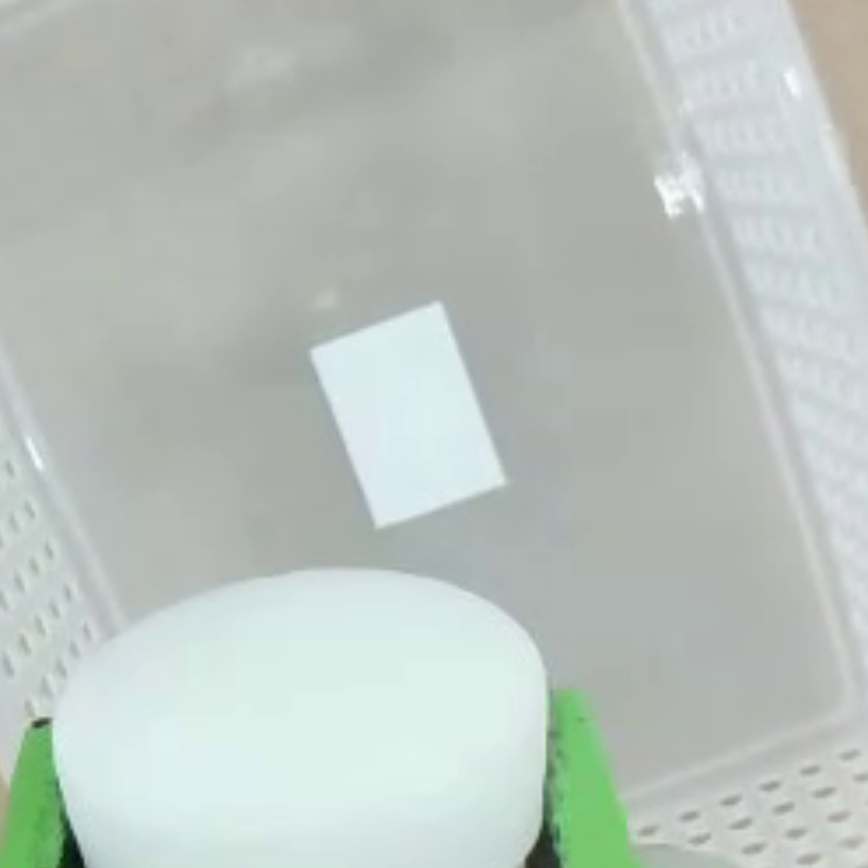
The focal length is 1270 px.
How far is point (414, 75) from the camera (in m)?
0.300
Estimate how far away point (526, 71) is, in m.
0.297
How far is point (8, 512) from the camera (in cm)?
30.9
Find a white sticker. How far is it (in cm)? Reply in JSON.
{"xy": [404, 414], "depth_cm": 32.1}
